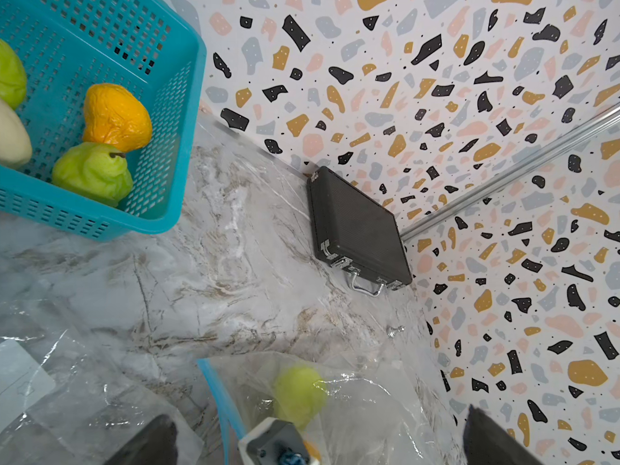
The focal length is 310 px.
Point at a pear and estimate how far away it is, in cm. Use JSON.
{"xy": [298, 396], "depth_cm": 43.5}
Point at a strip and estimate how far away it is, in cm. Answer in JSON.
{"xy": [222, 398], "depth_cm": 35.4}
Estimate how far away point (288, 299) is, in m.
0.529
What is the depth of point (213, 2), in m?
0.457
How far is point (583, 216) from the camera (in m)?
0.758
